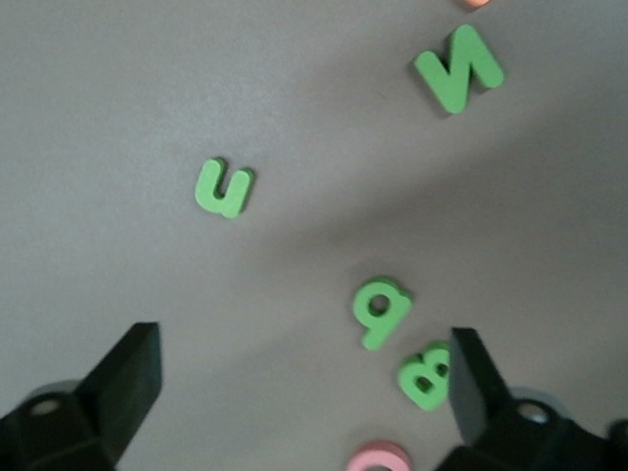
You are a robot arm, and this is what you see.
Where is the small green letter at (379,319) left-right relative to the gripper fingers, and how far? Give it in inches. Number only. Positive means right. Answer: 1.2
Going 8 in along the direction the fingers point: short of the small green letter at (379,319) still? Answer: no
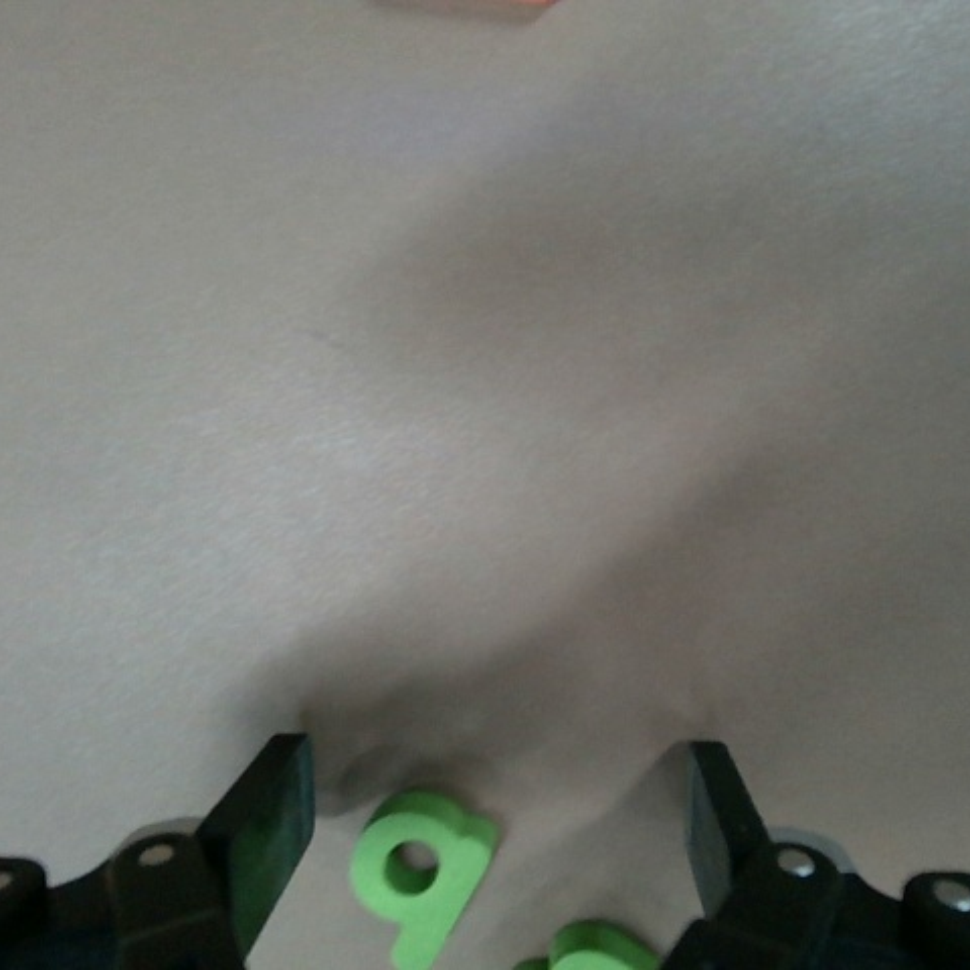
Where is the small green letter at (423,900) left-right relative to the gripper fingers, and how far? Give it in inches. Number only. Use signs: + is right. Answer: -0.5
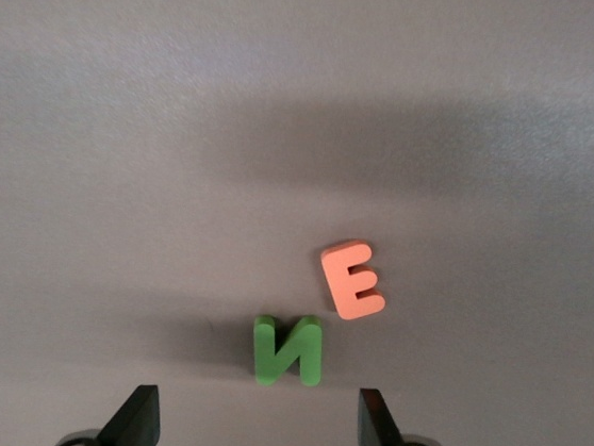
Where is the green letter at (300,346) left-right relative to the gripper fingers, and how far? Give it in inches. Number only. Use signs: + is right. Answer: 0.7
